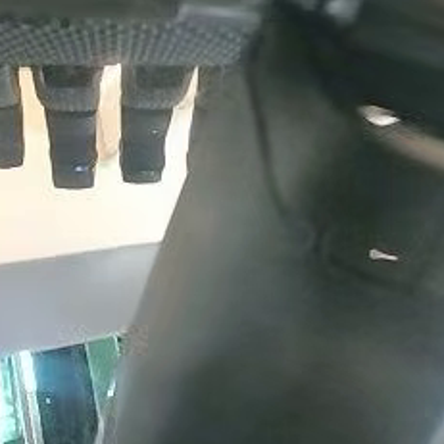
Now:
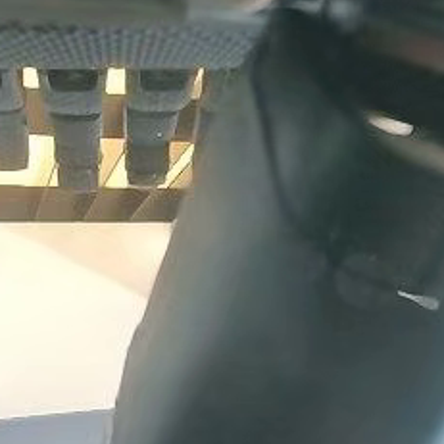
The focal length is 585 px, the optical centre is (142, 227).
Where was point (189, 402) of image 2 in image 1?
on the gripper
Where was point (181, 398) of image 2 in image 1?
on the gripper
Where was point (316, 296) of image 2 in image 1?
on the gripper
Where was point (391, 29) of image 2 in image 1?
on the gripper
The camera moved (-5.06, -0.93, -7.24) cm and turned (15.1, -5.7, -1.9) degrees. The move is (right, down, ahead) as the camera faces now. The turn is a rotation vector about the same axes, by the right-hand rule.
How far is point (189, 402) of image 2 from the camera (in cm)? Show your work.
Match in image 1: it moves with the camera, so can't triangulate
Estimated depth ≈ 7.0 cm
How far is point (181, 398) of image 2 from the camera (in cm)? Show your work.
Match in image 1: it moves with the camera, so can't triangulate
Estimated depth ≈ 7.1 cm
